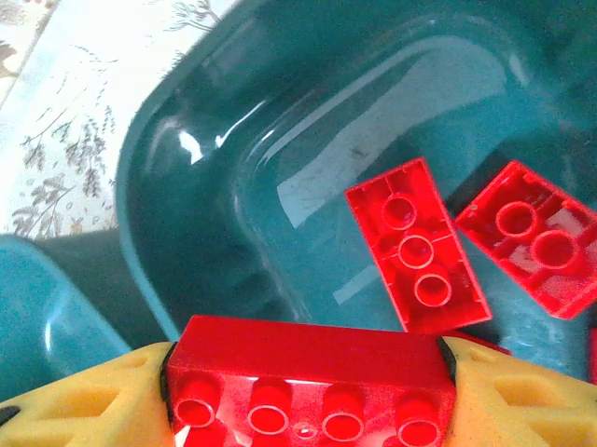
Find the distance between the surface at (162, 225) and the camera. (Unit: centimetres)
Looks like 13.7cm.
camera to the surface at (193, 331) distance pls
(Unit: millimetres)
The camera is 84mm from the surface at (193, 331).
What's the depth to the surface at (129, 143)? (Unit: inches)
The surface at (129, 143) sits about 4.7in away.
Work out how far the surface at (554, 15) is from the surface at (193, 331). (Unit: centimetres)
I get 13.5cm.
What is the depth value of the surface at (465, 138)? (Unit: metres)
I'd estimate 0.142m.
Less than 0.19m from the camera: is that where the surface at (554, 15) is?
Yes.
